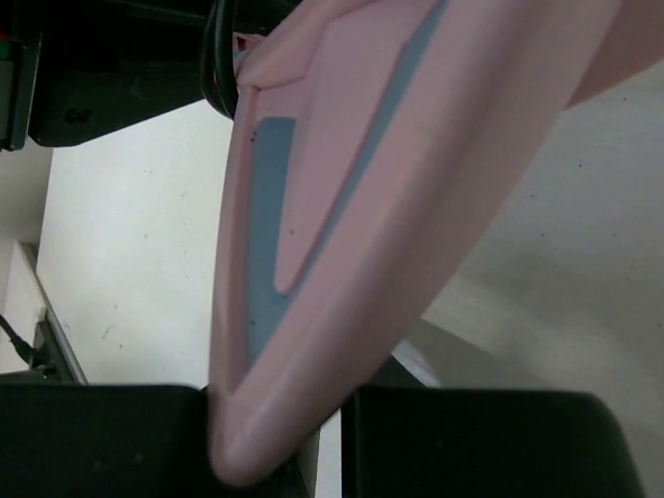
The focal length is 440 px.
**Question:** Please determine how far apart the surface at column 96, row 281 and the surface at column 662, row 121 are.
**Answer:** ~413 mm

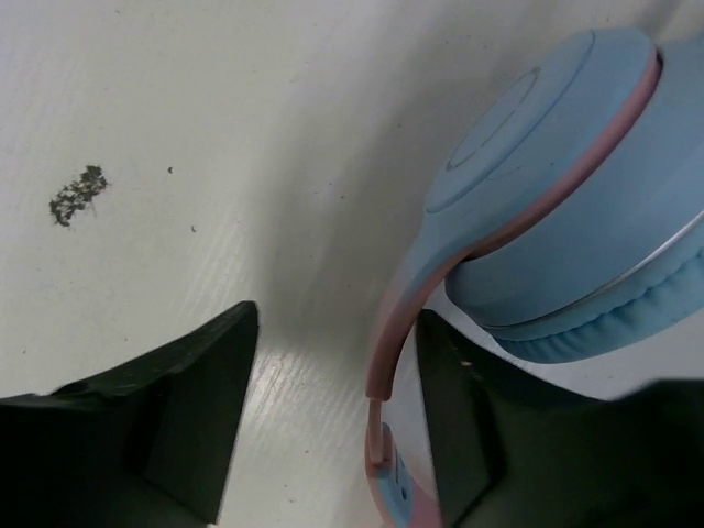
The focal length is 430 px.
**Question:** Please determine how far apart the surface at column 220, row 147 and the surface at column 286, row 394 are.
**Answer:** ~99 mm

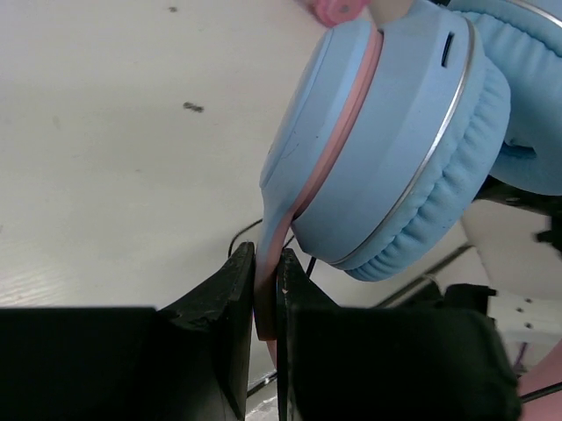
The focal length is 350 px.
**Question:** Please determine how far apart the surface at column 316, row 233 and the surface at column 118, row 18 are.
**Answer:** ~510 mm

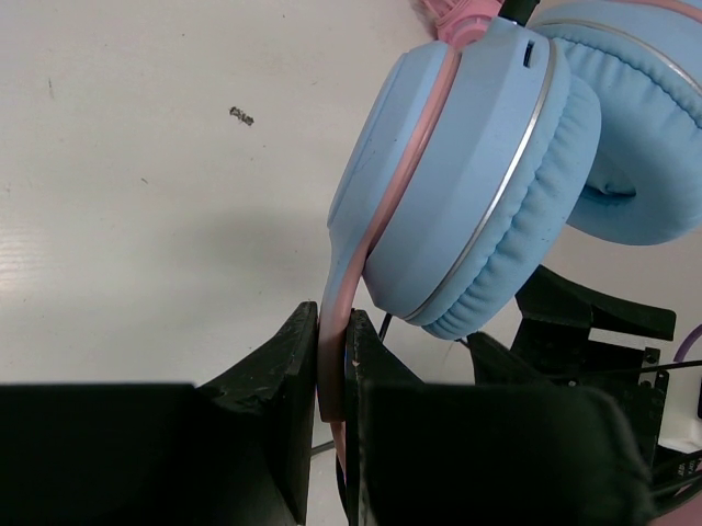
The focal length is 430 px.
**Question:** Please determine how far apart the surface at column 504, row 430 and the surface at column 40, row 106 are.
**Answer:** ~445 mm

